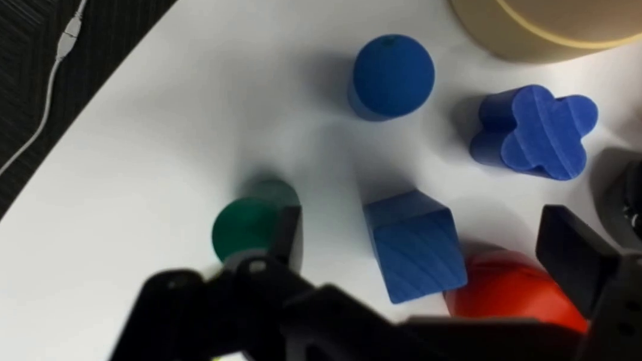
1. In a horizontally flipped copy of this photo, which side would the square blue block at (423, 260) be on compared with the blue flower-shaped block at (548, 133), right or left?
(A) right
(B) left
(A) right
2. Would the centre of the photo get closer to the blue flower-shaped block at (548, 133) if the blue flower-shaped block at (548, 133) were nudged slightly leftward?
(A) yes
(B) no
(A) yes
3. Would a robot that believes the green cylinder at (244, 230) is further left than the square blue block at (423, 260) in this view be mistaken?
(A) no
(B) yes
(A) no
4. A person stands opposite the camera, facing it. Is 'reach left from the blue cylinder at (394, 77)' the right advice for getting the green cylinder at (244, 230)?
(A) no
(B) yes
(A) no
